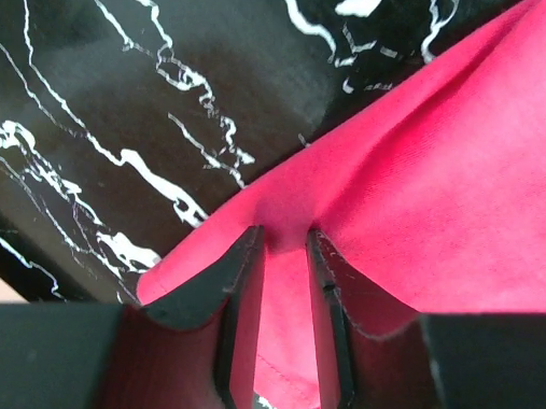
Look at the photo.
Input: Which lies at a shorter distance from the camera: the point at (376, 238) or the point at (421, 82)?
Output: The point at (421, 82) is closest.
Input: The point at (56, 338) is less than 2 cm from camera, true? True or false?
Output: False.
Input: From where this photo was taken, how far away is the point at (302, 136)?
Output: It's about 13.0 cm away.
